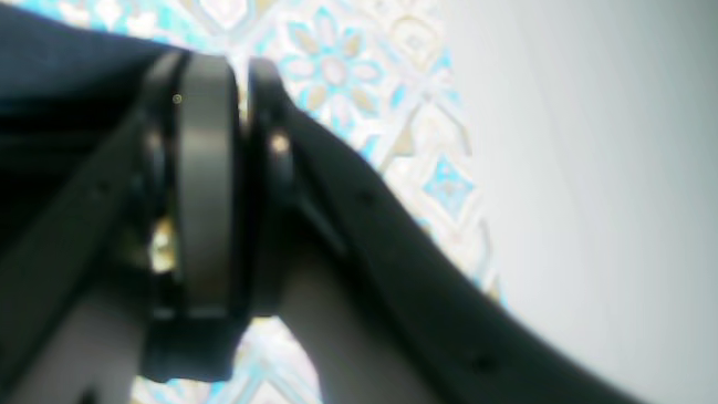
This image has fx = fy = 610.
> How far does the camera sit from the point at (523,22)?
Approximately 43.5 cm
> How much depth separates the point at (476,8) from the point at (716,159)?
Approximately 11.3 cm
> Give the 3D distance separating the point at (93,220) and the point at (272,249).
Approximately 3.1 cm
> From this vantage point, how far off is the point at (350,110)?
Approximately 32.9 cm
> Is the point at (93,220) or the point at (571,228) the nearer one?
The point at (93,220)
